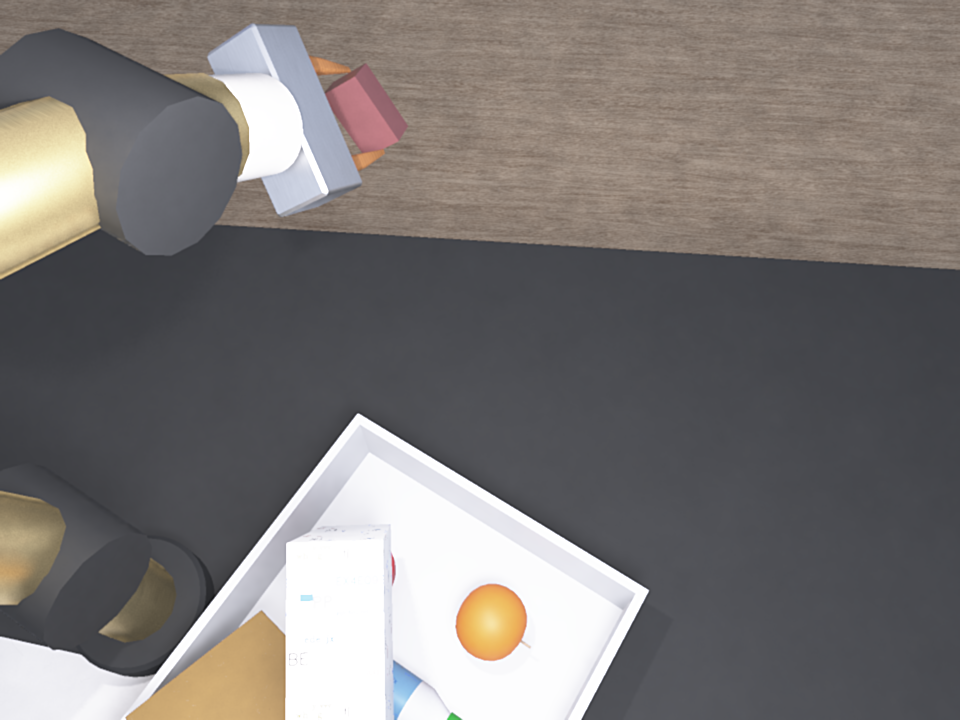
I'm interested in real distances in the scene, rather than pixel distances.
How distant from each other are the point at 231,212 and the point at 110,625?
123.7 cm

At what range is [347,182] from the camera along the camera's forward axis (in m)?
0.57

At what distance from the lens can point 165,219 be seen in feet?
1.41

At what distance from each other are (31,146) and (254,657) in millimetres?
408

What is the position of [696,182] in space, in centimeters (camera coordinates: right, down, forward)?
(47.5, -38.9, 175.8)

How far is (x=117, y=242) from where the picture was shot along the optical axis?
3.045ft

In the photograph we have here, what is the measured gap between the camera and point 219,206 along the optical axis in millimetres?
466

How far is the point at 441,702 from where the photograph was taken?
0.67 meters

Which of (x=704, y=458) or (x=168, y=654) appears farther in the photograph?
(x=704, y=458)

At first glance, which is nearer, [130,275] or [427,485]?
[427,485]

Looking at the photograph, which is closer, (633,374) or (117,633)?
(117,633)

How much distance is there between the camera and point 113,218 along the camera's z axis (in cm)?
40.3

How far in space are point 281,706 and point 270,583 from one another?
6.72 inches

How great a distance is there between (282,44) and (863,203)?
1.53m

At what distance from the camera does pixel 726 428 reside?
818 millimetres

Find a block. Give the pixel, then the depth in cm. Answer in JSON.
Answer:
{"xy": [365, 110], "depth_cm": 63.9}

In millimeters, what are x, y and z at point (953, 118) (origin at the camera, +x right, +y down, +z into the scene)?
(1091, -556, 1846)

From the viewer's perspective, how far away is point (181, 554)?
72.1cm
